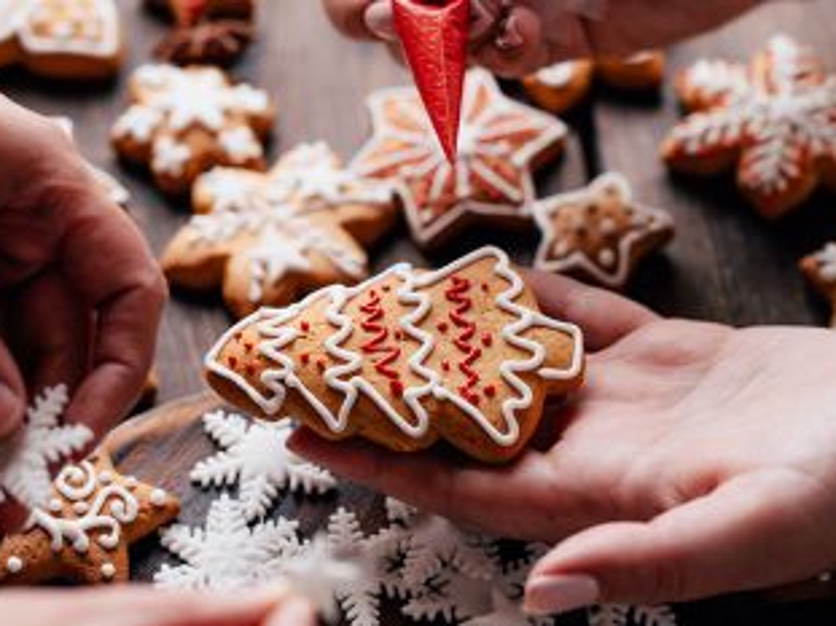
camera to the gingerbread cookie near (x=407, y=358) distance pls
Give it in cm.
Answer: about 58.3cm
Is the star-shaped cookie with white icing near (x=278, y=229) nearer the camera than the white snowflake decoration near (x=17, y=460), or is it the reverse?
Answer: the white snowflake decoration
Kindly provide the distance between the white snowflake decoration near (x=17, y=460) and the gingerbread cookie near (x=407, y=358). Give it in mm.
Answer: about 112mm
